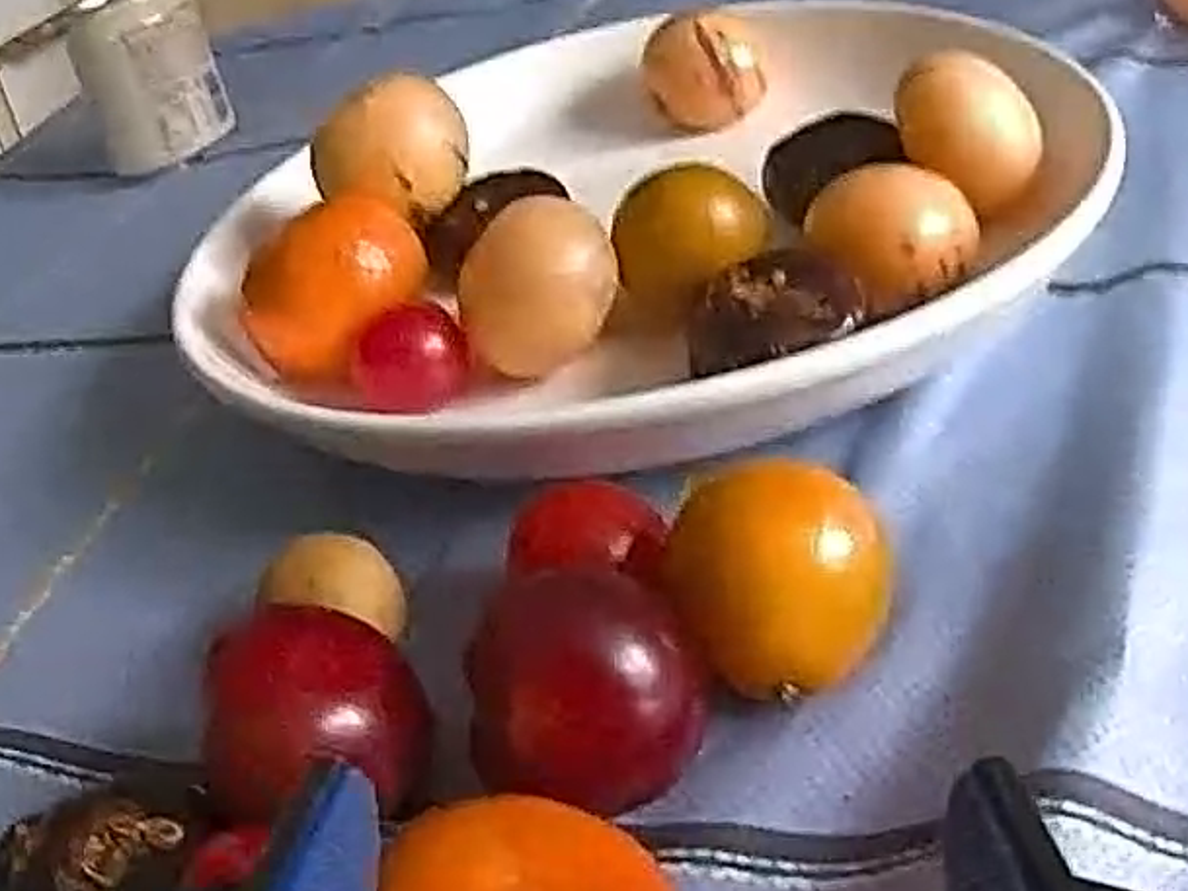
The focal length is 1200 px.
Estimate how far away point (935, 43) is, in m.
0.357
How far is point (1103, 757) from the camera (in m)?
0.167
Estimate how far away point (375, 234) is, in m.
0.281
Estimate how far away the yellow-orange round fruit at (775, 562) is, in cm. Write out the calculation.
Physical size ~ 3.9 cm
Edge pixels: (736, 466), (826, 689)
Apparent size = sqrt((826 - 736)**2 + (689 - 466)**2) = 240 px
Distance = focal length * physical size / apparent size = 1200 * 3.9 / 240 = 19.5 cm
